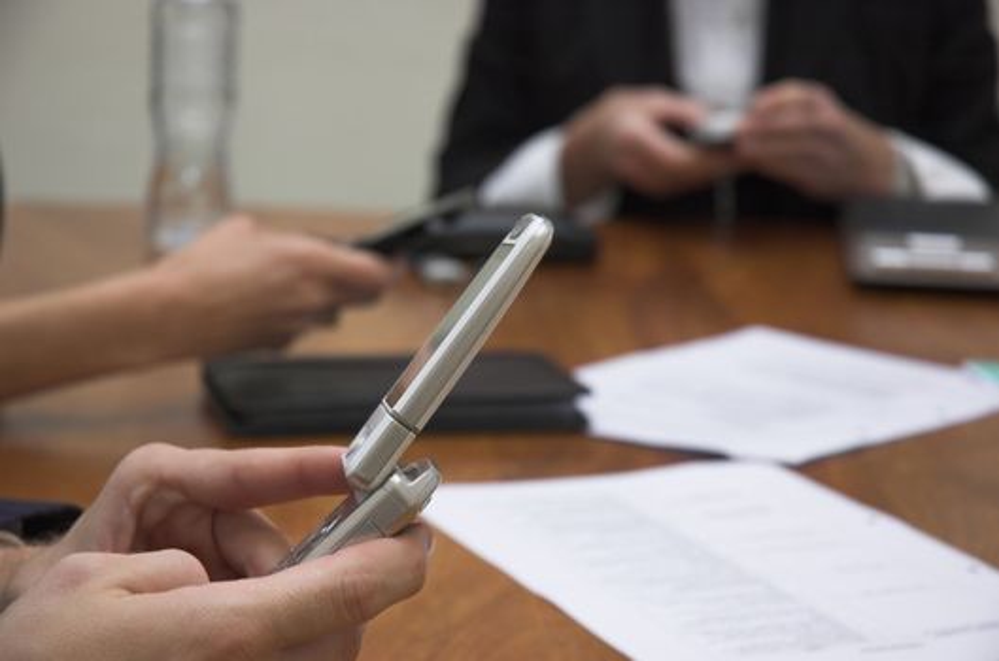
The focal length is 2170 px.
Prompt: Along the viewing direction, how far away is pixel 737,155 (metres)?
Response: 2.457

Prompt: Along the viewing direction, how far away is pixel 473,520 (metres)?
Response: 1.498

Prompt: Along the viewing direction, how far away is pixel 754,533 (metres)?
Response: 1.484

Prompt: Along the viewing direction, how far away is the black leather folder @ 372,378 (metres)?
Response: 1.709

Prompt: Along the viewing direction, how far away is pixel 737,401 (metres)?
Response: 1.782

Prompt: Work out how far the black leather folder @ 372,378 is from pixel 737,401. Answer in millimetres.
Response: 304

